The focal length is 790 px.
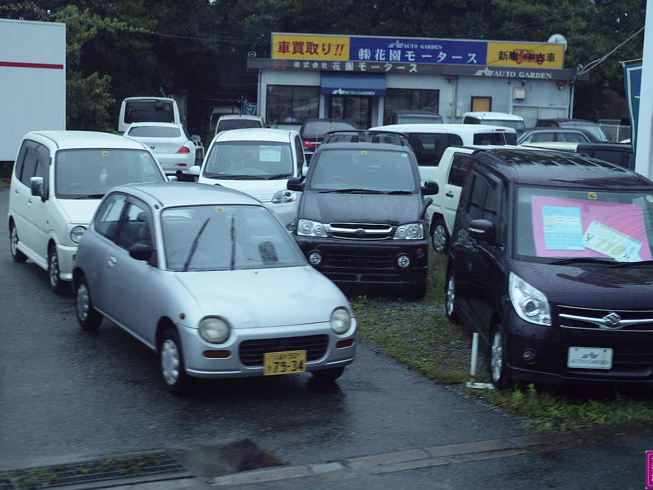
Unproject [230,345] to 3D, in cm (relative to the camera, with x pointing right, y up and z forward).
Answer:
(-70, -73, 573)

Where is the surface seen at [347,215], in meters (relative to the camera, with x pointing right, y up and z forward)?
(0.25, 0.36, 9.54)

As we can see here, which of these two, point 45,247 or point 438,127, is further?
point 438,127

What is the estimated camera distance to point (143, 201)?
23.3 feet

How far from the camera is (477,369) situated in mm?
7154

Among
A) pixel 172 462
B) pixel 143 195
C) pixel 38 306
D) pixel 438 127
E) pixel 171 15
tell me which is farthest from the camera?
pixel 171 15

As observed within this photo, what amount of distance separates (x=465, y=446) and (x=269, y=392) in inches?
67.1

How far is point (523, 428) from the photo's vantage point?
5.79 m

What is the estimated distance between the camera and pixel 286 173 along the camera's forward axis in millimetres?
12619

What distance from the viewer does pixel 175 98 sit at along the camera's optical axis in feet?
130

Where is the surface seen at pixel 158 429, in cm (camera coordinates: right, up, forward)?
(-117, -129, 549)

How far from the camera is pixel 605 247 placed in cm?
663

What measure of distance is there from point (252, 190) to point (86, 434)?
273 inches

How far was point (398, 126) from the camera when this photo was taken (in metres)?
16.7

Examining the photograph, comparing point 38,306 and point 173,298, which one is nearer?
point 173,298

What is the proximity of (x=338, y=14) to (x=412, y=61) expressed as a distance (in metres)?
8.59

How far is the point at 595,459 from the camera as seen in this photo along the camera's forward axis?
5296 mm

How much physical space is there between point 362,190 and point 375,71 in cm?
2246

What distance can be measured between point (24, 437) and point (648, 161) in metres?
6.99

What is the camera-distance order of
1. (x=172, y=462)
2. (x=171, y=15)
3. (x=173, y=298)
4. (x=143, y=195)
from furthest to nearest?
(x=171, y=15) → (x=143, y=195) → (x=173, y=298) → (x=172, y=462)

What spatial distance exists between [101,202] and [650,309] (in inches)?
204

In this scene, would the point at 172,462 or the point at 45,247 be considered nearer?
the point at 172,462

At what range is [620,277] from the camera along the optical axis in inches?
246
